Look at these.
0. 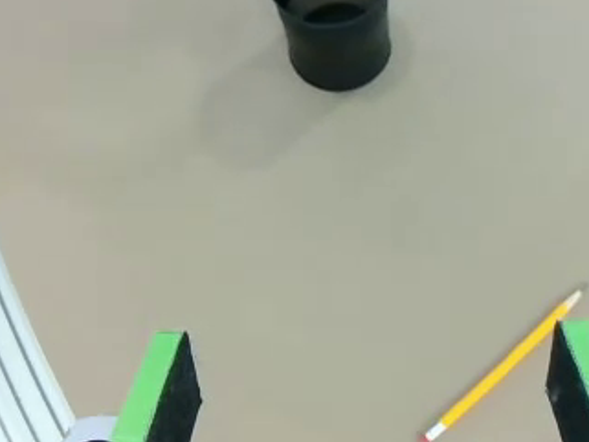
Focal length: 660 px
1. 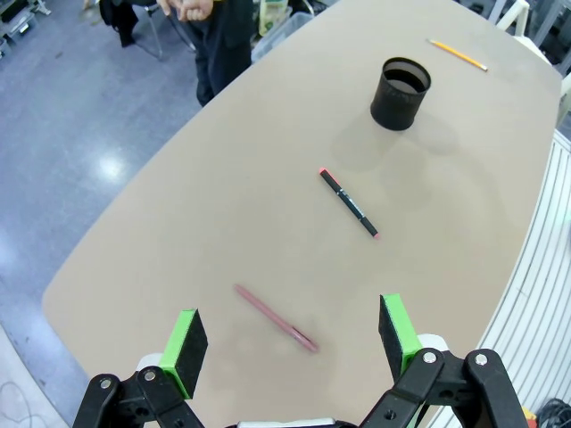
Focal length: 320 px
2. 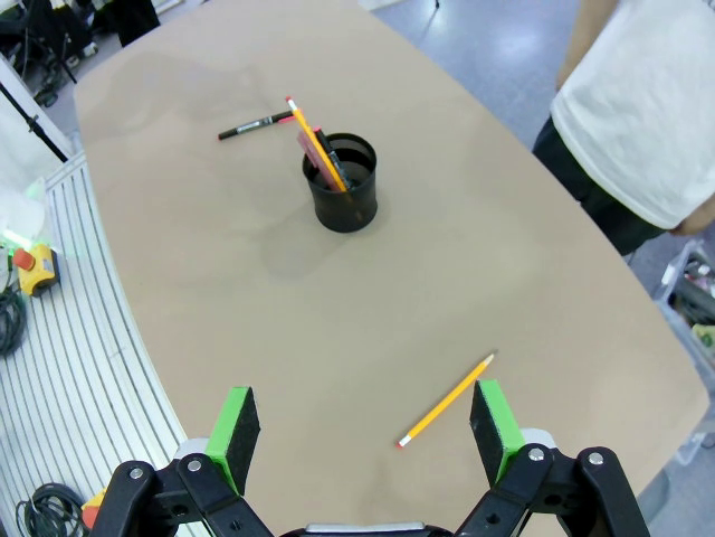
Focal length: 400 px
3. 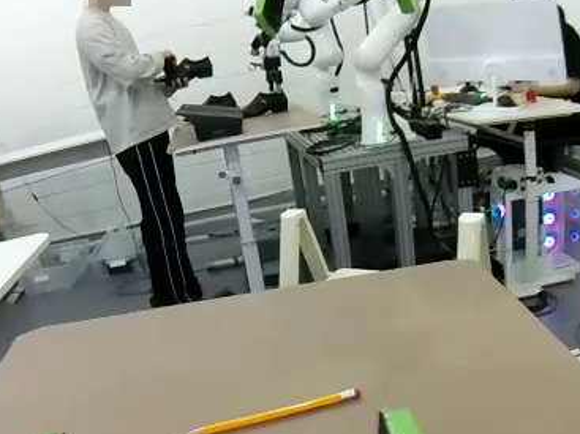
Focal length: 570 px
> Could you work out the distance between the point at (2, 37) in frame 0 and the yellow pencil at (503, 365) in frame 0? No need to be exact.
52 cm.
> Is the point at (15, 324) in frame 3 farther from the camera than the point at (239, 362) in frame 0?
Yes.
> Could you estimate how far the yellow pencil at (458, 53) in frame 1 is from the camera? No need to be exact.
60 cm.
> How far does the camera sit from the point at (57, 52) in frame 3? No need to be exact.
361 cm.
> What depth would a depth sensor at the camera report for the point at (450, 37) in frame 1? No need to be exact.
62 cm.
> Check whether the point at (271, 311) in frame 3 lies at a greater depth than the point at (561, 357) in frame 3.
Yes.
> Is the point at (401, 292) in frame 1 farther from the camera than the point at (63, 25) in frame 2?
No.
